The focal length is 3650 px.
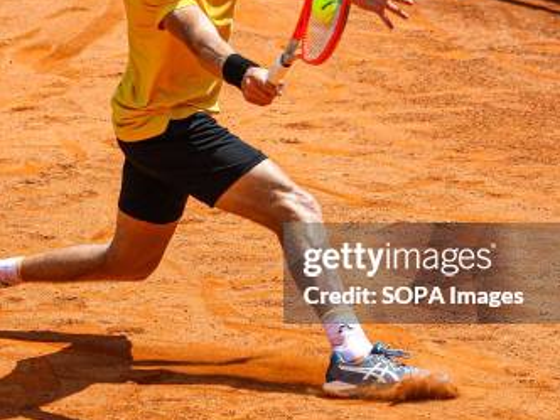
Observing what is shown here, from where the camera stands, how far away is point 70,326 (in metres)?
15.0

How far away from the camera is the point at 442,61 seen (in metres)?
22.9

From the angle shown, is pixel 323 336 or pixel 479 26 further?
pixel 479 26

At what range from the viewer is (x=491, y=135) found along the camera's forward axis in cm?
2005

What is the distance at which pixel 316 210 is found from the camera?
43.2 feet

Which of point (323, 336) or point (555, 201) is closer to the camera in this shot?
point (323, 336)

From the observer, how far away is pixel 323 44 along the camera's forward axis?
497 inches

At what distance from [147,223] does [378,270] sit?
100.0 inches

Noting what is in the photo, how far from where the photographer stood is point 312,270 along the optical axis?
1292 cm

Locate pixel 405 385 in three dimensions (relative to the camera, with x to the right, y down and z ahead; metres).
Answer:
(0.45, 0.63, 13.17)

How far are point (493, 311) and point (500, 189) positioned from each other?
3.14m

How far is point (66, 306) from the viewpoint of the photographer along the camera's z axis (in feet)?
50.6

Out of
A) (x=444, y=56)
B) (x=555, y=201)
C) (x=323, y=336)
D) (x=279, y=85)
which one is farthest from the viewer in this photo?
(x=444, y=56)

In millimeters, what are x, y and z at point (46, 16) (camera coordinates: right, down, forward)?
(-1572, -1305, 24500)

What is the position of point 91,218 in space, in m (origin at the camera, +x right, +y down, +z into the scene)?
(-0.90, 0.04, 17.50)

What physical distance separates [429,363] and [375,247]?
2.78 metres

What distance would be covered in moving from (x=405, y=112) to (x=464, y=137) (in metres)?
0.91

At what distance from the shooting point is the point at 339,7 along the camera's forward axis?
12.5m

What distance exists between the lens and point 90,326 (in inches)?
588

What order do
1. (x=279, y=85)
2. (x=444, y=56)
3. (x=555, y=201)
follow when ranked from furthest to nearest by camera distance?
1. (x=444, y=56)
2. (x=555, y=201)
3. (x=279, y=85)

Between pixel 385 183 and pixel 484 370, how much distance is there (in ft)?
15.1

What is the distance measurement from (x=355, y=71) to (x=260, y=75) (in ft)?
33.8

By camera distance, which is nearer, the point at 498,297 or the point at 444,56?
the point at 498,297
